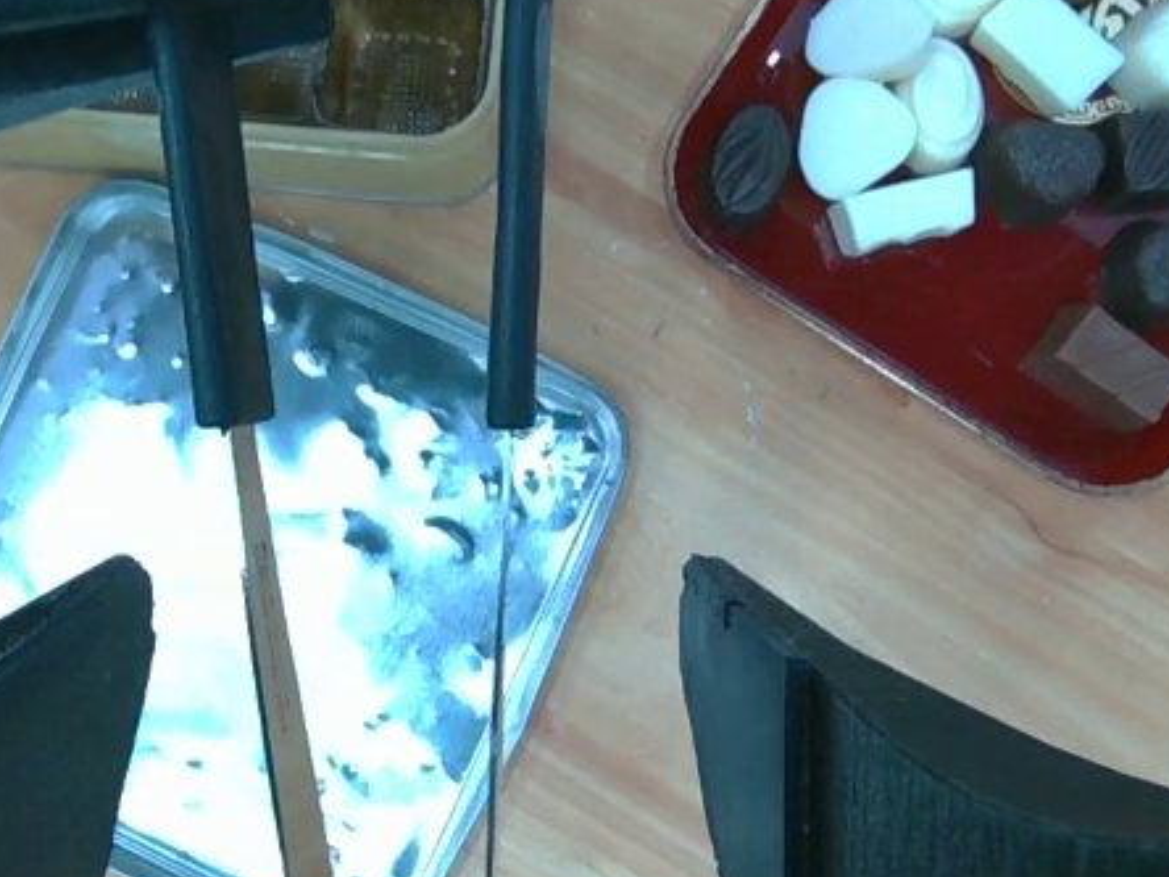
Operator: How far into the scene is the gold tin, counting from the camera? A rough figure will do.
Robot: 12 in
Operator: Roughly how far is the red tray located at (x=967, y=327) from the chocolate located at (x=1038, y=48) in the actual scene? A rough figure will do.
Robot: 3 in
